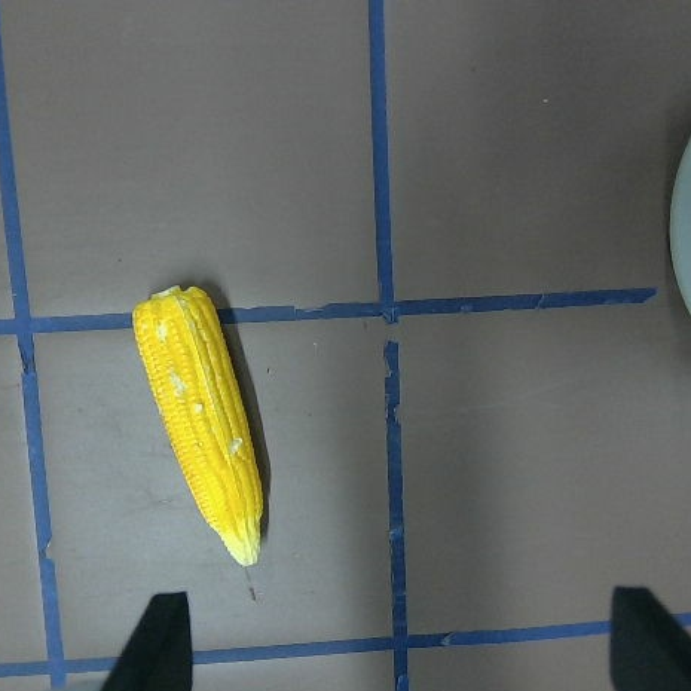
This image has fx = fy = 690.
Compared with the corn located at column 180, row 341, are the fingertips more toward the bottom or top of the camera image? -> bottom
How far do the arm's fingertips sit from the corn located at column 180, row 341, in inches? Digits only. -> 11.0
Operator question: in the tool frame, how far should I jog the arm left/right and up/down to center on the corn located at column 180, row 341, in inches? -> left: 4.3; up: 1.6
